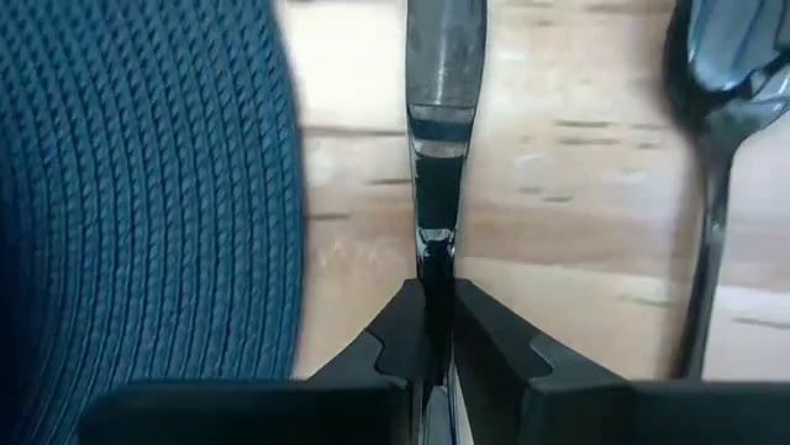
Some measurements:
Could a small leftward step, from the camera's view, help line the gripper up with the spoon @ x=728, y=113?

No.

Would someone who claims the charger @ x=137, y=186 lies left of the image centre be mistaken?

No.

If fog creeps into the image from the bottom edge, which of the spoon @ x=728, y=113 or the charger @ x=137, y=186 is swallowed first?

The charger.

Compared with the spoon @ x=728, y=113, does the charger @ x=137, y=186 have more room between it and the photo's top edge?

Yes.

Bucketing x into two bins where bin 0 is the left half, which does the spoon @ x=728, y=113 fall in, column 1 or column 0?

Column 1.

